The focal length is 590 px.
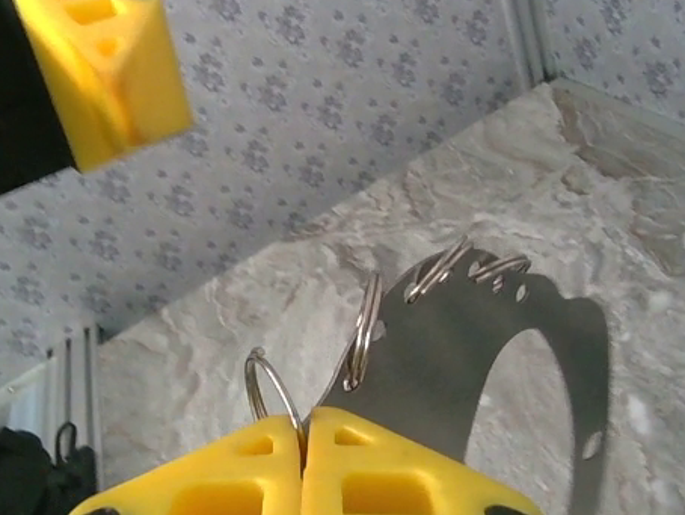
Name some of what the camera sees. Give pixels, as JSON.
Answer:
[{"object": "flat silver curved plate", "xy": [474, 357]}]

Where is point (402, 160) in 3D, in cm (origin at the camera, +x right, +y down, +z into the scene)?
(8.6, -14.3, 86.9)

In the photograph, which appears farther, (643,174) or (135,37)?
(643,174)

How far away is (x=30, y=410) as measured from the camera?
2.382 ft

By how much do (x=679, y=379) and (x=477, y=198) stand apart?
0.298 meters

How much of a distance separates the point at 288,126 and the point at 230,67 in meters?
0.113

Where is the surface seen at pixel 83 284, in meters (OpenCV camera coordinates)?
(-0.349, 0.037, 0.771)

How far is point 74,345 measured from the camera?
2.600 feet

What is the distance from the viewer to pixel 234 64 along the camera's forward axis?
698 mm

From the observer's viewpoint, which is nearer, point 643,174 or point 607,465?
point 607,465

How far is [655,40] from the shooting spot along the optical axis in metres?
0.650

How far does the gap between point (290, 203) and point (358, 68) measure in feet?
0.677

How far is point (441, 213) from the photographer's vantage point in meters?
0.707

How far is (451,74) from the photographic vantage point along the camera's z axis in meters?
0.824

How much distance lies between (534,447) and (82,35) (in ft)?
1.493

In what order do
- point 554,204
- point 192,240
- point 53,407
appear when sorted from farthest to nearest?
point 192,240, point 53,407, point 554,204

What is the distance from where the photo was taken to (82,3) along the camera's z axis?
12.4 cm

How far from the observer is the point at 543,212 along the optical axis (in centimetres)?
64.7
